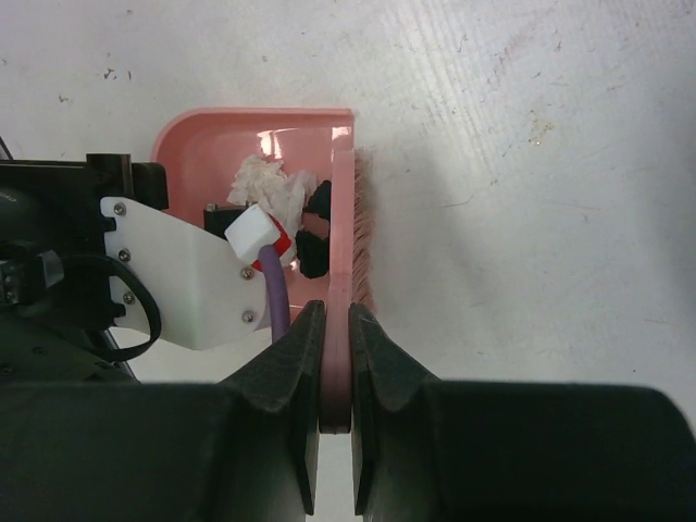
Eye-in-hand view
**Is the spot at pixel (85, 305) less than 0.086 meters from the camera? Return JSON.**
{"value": false}

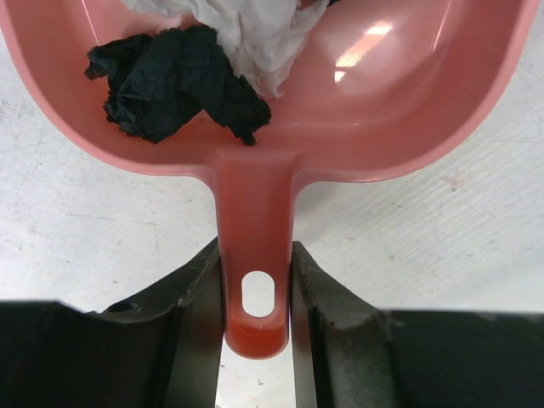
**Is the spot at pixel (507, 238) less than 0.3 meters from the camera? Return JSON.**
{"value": true}

